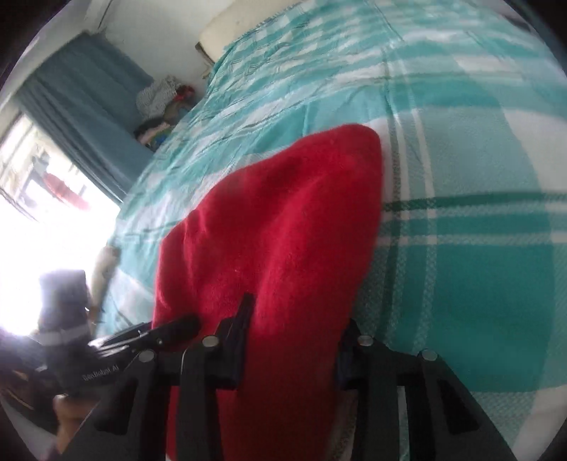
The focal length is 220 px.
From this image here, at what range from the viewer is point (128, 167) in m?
1.38

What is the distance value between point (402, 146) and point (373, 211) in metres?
0.06

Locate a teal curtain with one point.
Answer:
[82,106]

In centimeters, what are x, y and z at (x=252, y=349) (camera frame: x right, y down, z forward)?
(-1.4, 4.3, 8.2)

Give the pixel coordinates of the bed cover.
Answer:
(460, 177)

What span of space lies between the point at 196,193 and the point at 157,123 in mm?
1949

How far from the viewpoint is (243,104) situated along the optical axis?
443 mm

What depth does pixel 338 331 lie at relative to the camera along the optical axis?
0.266 feet

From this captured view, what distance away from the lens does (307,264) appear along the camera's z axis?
0.09 m

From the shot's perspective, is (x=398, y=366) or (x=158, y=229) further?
(x=158, y=229)

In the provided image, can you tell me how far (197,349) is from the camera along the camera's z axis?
0.07m

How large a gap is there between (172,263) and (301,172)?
0.391 feet

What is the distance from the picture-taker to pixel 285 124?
21.4 centimetres

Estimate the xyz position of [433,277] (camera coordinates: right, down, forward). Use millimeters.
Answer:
(64, 15, 78)

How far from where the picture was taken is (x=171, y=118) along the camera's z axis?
5.191ft

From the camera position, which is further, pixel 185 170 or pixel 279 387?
pixel 185 170

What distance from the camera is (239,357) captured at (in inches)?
2.92

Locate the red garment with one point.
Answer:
(283,227)

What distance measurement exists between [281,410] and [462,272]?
0.306 ft

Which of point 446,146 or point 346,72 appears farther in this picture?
point 346,72
